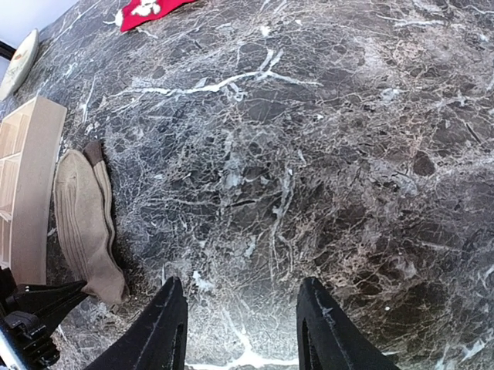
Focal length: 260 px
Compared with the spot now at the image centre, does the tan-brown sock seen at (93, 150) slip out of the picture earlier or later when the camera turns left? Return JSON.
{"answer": "later"}
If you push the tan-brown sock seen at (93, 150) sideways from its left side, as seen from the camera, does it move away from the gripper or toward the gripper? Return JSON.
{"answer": "toward the gripper"}
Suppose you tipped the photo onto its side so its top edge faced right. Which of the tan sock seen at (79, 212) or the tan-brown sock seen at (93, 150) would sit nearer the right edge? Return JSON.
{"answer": "the tan-brown sock"}
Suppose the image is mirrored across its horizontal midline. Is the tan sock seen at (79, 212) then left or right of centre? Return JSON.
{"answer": "left"}
